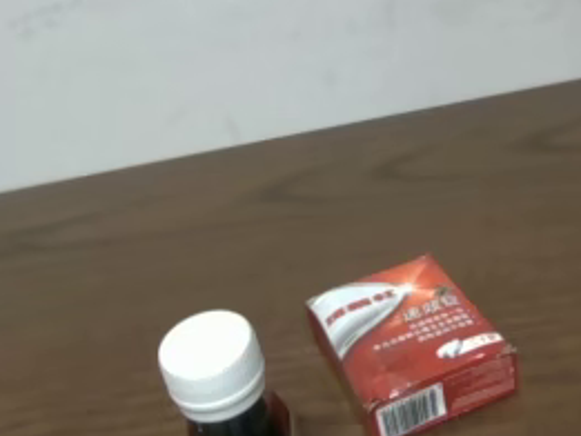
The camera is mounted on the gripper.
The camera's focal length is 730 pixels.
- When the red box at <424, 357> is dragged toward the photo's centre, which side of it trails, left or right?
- Right
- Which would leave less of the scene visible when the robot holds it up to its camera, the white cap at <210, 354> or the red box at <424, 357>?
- The red box
